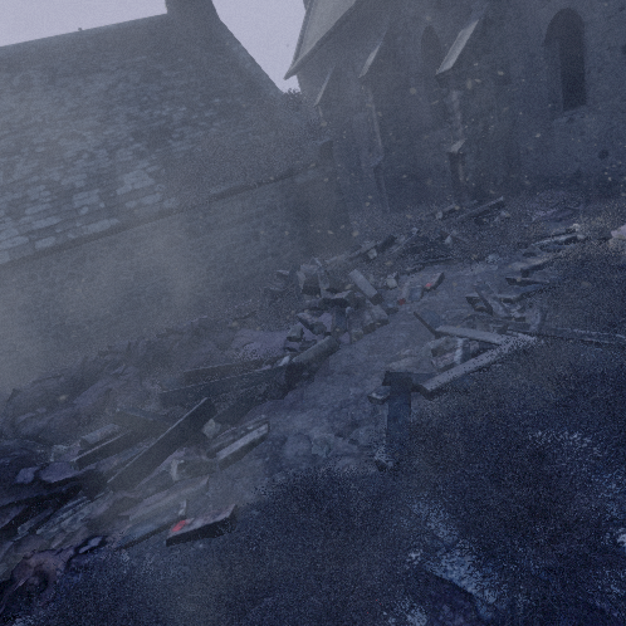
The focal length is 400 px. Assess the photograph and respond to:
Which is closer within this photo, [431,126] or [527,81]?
[527,81]

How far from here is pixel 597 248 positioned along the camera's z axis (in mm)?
6360

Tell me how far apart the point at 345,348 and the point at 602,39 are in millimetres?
8171

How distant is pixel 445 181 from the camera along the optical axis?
44.0 ft

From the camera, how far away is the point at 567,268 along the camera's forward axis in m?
6.46

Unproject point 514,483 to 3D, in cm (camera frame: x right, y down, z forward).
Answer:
(146, 123, 280)

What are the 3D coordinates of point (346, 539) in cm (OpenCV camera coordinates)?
(27, 182, 316)

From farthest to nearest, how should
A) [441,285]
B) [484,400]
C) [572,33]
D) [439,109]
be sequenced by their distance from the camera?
[439,109] > [572,33] > [441,285] > [484,400]

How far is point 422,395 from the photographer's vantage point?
4.58m

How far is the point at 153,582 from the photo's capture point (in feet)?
10.4

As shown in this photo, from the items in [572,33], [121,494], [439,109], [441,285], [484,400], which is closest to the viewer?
[484,400]

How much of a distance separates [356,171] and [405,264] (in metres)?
11.0

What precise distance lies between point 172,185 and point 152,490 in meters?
8.11

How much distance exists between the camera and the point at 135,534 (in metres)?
3.65

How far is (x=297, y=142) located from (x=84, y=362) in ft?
26.2

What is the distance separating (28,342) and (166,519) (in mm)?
8515

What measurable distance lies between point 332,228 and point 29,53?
11708mm

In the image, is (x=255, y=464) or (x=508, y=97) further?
(x=508, y=97)

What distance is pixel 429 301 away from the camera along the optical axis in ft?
23.4

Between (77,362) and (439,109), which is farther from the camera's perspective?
(439,109)

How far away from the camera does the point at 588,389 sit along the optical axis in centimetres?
355

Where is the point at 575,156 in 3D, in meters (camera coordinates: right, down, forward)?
(6.23, -3.70, 9.37)

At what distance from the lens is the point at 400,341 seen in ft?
19.9
